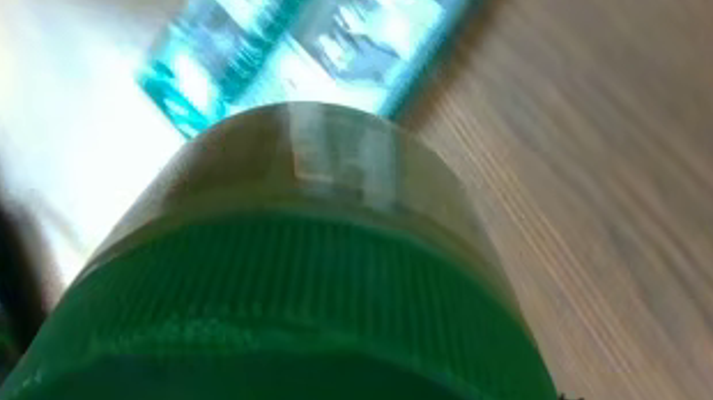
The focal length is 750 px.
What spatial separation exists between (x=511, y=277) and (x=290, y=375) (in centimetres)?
21.2

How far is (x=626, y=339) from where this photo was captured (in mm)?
251

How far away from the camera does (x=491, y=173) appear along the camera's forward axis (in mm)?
279

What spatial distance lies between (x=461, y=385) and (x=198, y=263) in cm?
2.9

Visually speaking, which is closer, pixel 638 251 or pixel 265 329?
pixel 265 329

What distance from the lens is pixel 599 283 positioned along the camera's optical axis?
256 mm

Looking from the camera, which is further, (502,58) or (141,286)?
(502,58)

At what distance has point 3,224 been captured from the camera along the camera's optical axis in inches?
19.07

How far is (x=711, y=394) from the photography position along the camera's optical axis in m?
0.237

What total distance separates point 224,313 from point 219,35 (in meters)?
0.292

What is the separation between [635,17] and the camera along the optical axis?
25.1 centimetres

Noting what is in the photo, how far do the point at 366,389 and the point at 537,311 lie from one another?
0.206 m

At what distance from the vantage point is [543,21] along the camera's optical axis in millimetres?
269

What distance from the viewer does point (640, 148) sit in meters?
0.250

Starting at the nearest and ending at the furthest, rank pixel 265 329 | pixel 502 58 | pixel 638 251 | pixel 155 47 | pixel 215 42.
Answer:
pixel 265 329, pixel 638 251, pixel 502 58, pixel 215 42, pixel 155 47

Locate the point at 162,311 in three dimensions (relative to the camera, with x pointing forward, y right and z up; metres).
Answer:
(0.071, -0.019, -0.011)

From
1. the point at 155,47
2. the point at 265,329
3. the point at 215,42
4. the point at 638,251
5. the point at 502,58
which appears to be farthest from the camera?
the point at 155,47

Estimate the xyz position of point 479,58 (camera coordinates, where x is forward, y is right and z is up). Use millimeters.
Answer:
(283, 44, 52)

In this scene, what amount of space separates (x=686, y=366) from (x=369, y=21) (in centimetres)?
15.9

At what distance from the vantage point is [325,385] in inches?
2.82

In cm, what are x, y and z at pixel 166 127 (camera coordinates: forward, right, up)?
(38.8, -10.1, 3.8)

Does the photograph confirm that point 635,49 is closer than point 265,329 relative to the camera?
No
